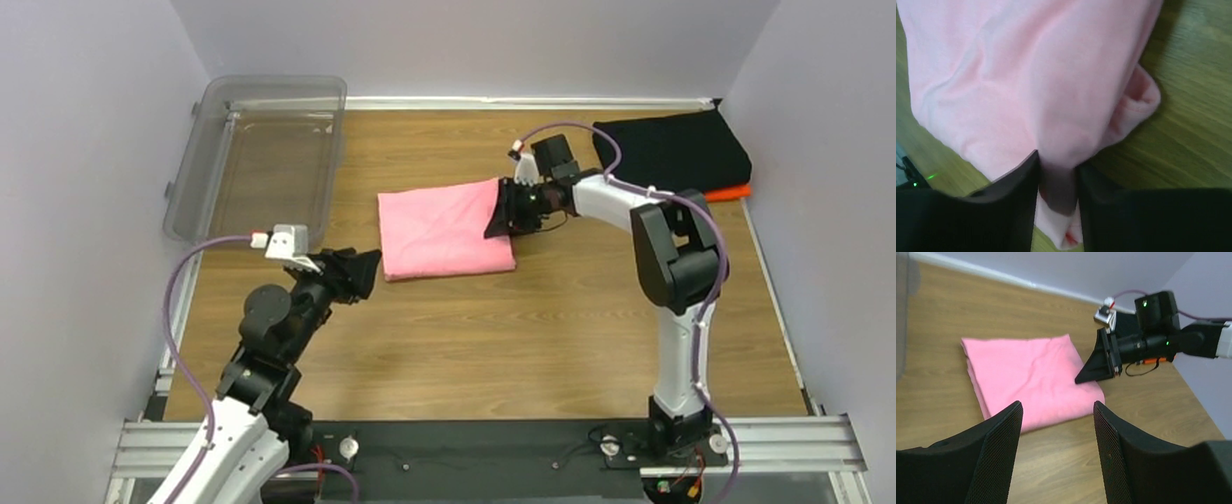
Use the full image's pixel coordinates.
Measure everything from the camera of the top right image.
Question: is the surface at (x=1162, y=33) nearer to camera compared to the pink cloth at (x=1027, y=78)
(Y/N)
Answer: Y

Question: Looking at this photo, what's the depth of the surface at (x=1035, y=178) in cm? Reply in plain English.
Answer: The camera is 11.1cm from the surface at (x=1035, y=178).

Question: What's the distance from my viewpoint to the surface at (x=1024, y=204) in cm? Reply in plain English.
Answer: Roughly 8.4cm.

Question: From where this photo was taken, how far away is the surface at (x=1193, y=187) in cm? Reply in plain English.
Answer: I'd estimate 10.8cm.

